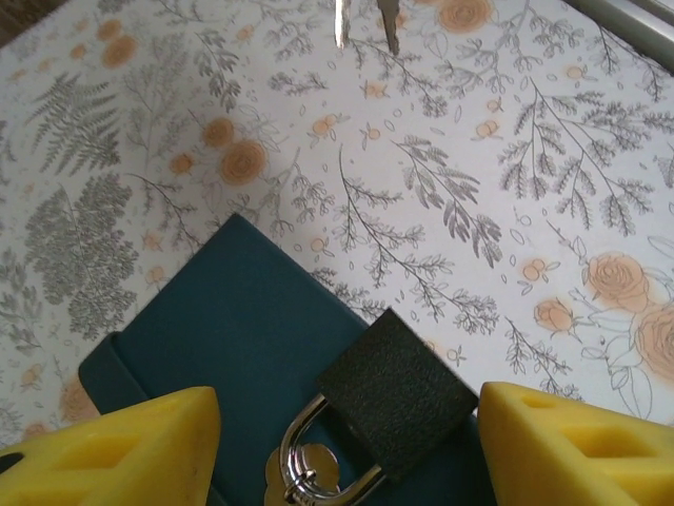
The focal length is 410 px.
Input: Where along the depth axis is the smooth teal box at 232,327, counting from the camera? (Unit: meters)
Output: Approximately 0.128 m.
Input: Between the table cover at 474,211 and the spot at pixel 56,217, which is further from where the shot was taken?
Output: It's the spot at pixel 56,217.
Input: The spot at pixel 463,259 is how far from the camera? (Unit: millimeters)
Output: 243 mm from the camera.
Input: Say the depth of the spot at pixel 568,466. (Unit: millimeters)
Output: Estimated at 61 mm.
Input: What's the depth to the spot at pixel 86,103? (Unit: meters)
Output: 0.391 m.
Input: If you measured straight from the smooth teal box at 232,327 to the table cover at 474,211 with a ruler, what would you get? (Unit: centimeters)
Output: The distance is about 17.6 cm.
